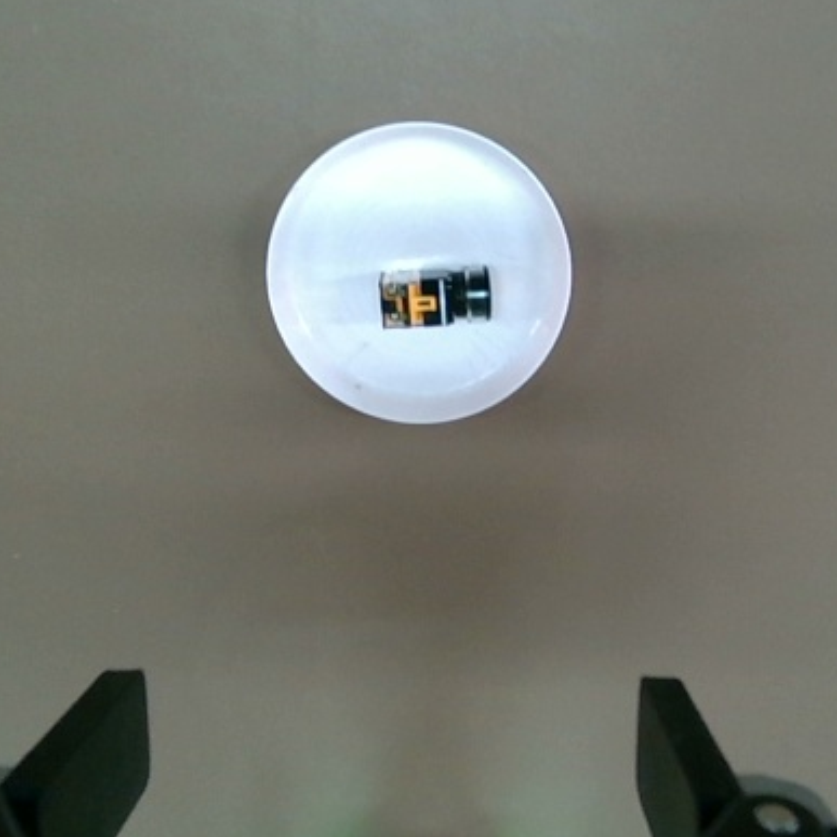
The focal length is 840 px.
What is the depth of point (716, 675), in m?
0.626
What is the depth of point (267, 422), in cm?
55.7
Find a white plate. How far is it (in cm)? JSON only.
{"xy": [409, 195], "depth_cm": 50.8}
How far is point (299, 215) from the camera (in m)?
0.506
